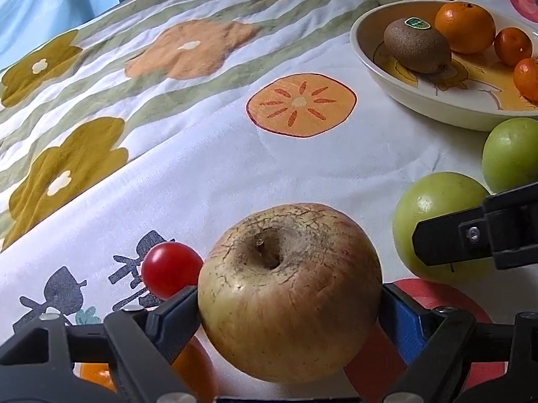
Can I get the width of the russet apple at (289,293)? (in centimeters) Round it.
Approximately 6 cm.
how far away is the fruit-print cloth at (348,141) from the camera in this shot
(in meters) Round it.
Approximately 0.26 m.
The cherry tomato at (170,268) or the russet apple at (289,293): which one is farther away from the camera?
The cherry tomato is deeper.
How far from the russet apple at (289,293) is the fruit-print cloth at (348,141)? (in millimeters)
Around 162 mm, point to point.
